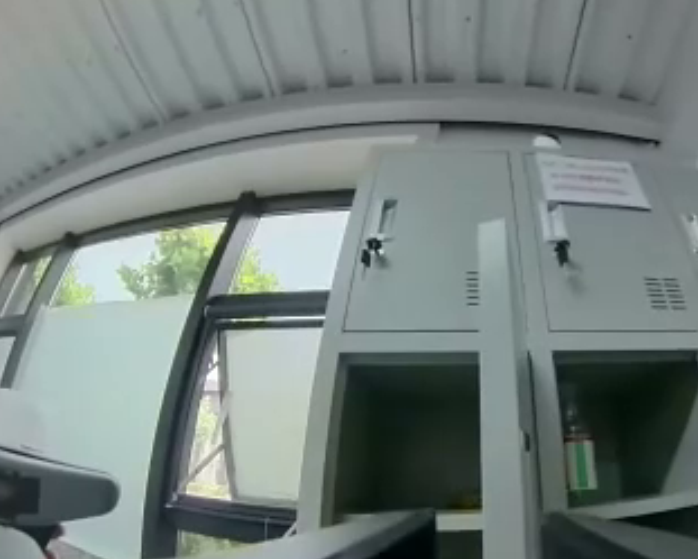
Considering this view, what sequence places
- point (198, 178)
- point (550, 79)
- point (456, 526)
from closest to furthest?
point (456, 526) < point (550, 79) < point (198, 178)

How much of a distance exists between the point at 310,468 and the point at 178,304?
1.662 m

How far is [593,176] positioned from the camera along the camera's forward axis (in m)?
0.548

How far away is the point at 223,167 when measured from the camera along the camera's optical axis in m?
1.889

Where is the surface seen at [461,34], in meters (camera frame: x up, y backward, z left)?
(1.126, -1.367, -0.403)

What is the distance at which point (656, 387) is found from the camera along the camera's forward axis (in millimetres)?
423

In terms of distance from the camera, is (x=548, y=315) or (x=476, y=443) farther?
(x=476, y=443)

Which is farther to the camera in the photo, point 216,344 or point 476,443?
point 216,344

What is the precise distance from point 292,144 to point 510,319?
1.710m

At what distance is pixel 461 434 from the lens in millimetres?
712

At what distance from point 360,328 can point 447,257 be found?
175 millimetres

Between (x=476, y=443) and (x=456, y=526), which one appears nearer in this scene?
(x=456, y=526)

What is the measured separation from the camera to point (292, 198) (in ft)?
6.510

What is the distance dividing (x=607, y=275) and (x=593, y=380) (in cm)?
18.6

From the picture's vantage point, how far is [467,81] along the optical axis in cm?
152.6

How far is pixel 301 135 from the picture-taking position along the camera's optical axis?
1.723 m

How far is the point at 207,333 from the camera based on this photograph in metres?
1.563

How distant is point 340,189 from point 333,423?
1.601m

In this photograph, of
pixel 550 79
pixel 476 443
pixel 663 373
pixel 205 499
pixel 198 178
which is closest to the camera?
pixel 663 373

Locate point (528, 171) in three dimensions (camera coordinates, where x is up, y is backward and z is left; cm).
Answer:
(22.4, -59.2, -32.8)

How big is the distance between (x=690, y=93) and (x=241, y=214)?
2239mm

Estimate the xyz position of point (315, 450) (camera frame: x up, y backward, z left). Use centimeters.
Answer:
(-20.6, -40.4, 5.2)

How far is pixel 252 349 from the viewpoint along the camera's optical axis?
159.1 centimetres
